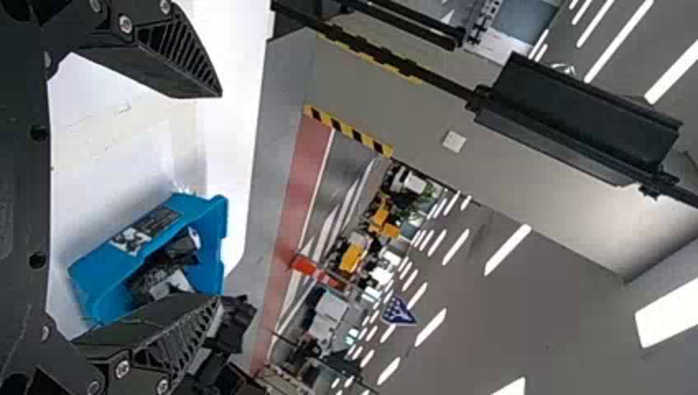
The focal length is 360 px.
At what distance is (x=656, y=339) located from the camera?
206.0 centimetres

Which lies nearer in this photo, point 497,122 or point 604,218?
point 497,122

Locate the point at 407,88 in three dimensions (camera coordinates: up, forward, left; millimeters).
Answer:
(733, 2408, -392)

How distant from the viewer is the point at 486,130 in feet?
7.64

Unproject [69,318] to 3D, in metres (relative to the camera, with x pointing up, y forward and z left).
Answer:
(-0.168, 0.482, 0.382)

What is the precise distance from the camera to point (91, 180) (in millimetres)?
408

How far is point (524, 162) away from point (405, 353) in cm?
541.0

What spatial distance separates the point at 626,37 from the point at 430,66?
4.33 meters

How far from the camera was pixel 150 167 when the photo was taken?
48.3 centimetres

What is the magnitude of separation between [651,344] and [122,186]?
111.19 inches

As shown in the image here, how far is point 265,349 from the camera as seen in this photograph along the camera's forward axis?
6571mm

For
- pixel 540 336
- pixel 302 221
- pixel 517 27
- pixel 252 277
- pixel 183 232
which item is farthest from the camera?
pixel 517 27

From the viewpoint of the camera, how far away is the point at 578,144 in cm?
143.8

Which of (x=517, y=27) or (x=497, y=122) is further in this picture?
(x=517, y=27)

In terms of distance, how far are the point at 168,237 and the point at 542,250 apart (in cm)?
440.4

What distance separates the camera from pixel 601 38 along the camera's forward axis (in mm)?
5785

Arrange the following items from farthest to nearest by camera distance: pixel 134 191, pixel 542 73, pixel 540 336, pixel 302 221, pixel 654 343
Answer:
pixel 302 221 > pixel 540 336 > pixel 654 343 > pixel 542 73 > pixel 134 191

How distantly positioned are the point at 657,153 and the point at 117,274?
5.936 ft

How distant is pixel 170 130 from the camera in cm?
48.4

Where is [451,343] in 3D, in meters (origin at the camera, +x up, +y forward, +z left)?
(-2.119, 5.104, -1.473)

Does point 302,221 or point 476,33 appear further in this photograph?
point 476,33

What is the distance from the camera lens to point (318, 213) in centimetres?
520.0

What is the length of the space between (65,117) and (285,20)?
192.8 centimetres
